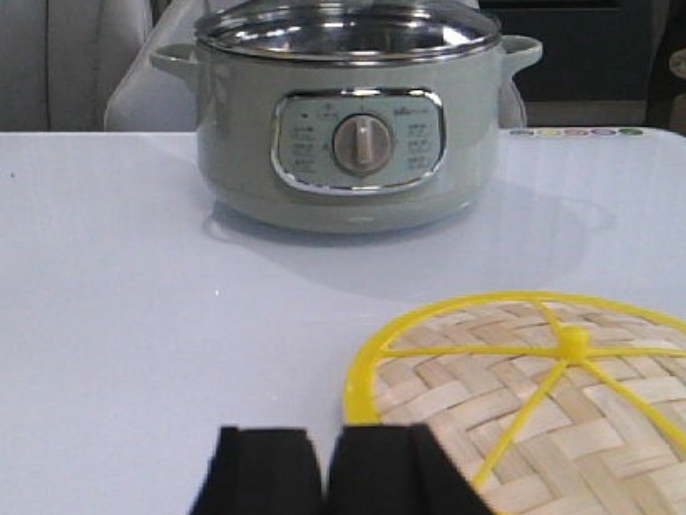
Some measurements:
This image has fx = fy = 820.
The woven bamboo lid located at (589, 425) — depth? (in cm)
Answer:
about 36.5 centimetres
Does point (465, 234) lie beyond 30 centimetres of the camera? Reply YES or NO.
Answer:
YES
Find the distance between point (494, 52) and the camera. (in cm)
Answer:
about 61.1 centimetres
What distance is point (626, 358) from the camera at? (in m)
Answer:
about 0.409 metres
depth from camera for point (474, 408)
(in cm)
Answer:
about 37.9 centimetres
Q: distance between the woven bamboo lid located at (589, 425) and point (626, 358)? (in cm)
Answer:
about 5.9 centimetres
